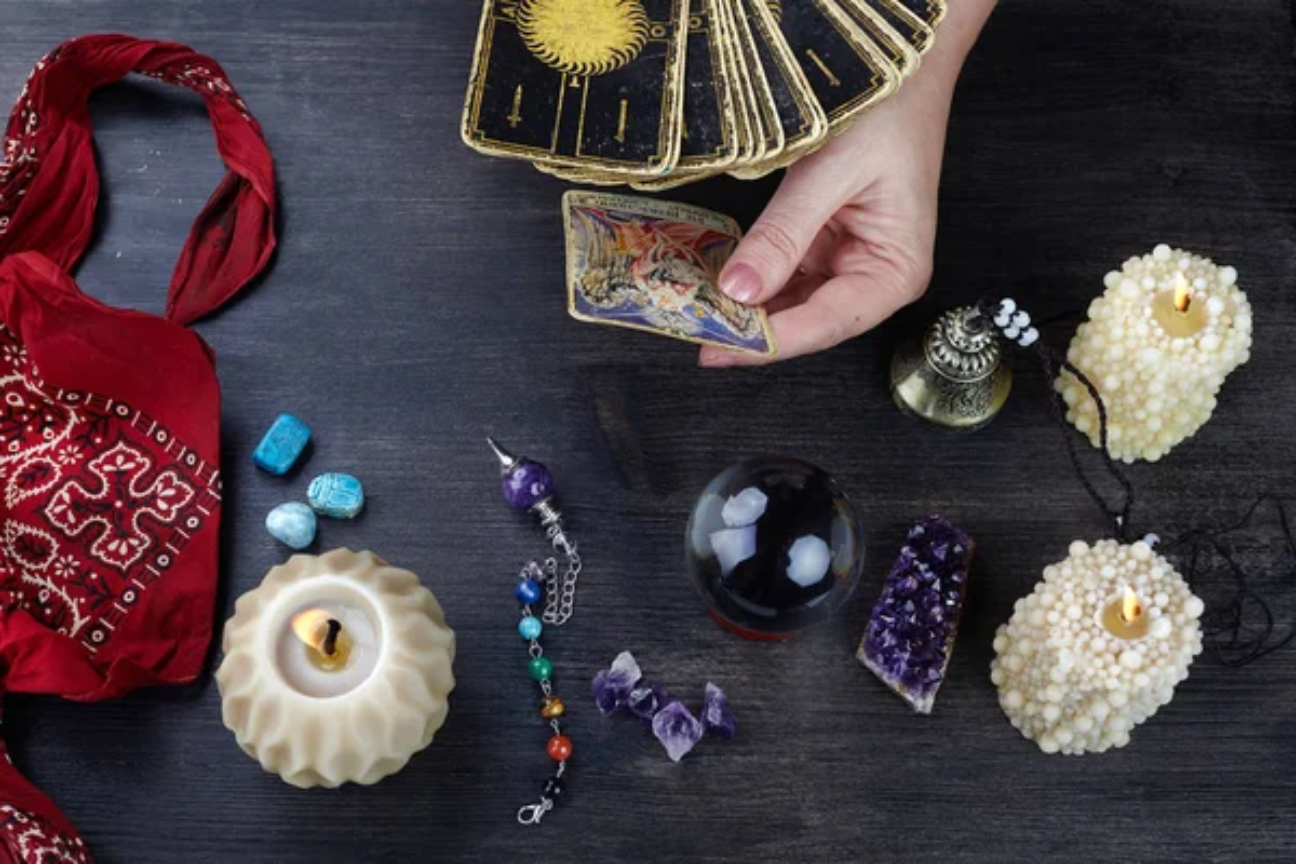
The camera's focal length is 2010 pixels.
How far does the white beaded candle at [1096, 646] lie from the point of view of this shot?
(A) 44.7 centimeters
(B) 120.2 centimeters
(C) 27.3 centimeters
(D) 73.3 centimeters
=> (D)
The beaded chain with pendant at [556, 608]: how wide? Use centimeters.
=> 2.0 centimeters
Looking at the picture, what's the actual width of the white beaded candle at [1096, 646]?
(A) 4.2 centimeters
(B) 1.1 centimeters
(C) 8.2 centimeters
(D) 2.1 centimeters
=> (C)
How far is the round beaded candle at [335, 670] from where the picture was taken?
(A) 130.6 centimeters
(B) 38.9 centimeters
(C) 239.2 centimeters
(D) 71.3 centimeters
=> (D)
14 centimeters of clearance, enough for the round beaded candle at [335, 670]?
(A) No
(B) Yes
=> (B)
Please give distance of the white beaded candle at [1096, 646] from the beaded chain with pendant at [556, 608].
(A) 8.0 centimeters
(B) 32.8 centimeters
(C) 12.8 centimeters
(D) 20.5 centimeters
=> (D)
